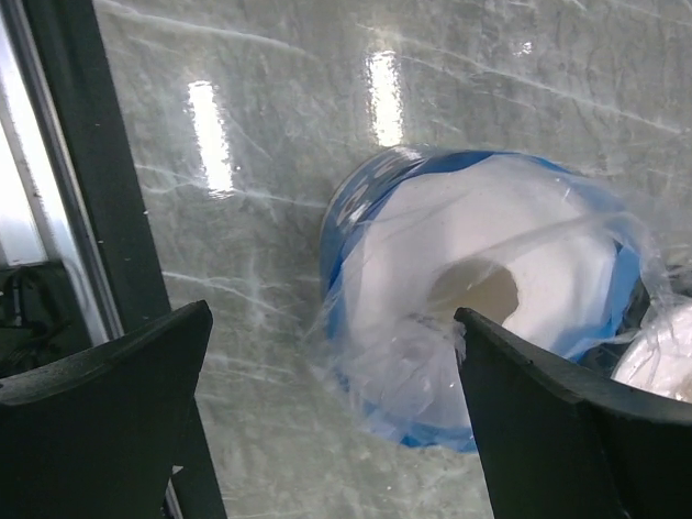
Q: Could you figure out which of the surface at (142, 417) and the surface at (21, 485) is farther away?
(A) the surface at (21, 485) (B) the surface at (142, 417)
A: B
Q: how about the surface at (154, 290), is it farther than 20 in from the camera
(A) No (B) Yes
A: A
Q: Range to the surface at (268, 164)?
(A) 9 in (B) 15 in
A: A
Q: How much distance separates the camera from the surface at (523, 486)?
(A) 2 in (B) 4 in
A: B
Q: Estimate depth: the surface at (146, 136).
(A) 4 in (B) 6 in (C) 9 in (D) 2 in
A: C
